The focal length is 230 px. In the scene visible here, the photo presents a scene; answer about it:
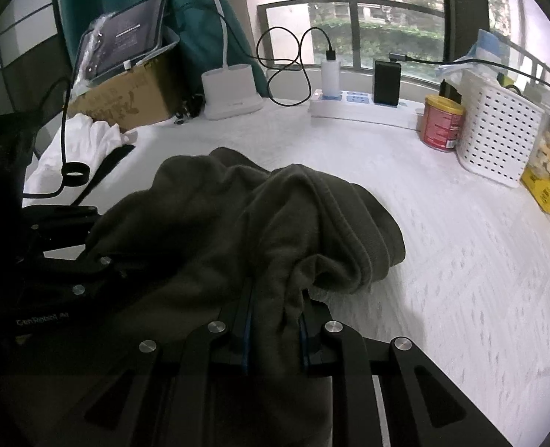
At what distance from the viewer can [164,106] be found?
0.36 meters

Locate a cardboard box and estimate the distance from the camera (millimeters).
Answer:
(127, 95), 322 millimeters

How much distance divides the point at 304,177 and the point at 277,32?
2.01m

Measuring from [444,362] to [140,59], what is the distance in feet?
1.75

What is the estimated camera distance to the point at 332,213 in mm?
111

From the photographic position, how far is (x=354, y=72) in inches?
54.37

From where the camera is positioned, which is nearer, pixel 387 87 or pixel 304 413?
pixel 304 413

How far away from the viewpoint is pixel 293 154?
24.2 cm

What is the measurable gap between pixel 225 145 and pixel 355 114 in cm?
18.6

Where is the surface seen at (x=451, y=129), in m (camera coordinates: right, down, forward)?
(0.216, -0.114, 0.200)

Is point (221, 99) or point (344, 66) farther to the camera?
point (344, 66)

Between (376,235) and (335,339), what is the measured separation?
62 millimetres

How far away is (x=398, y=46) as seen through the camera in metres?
1.17

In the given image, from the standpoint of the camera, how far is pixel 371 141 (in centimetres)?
24.9

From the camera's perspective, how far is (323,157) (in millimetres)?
234

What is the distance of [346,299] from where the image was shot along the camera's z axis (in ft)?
0.41

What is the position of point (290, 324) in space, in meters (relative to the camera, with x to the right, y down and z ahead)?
(0.006, 0.041, 0.085)

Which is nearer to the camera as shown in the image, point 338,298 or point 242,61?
point 338,298
